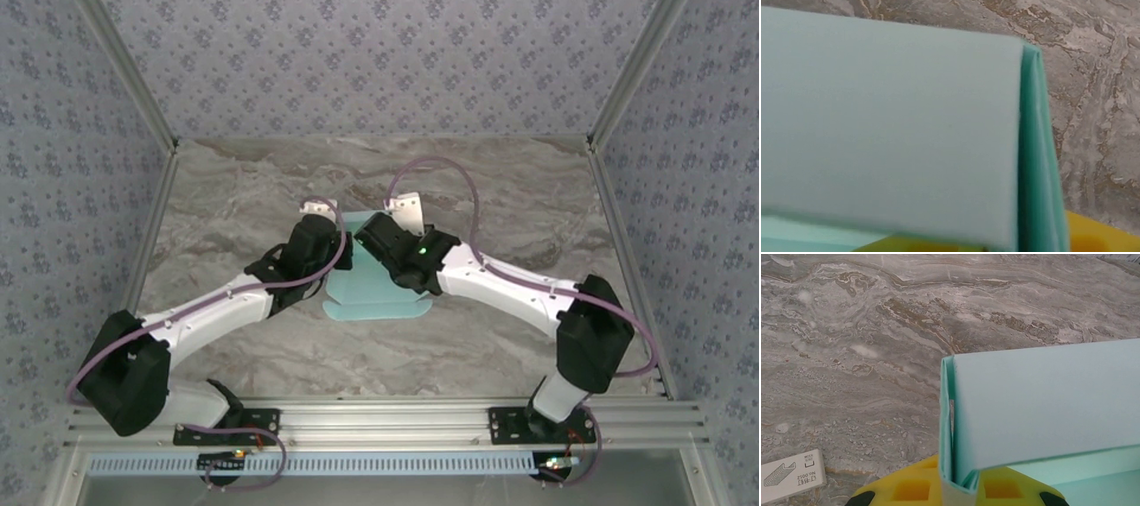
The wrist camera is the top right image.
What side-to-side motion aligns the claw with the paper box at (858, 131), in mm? left: 26 millimetres
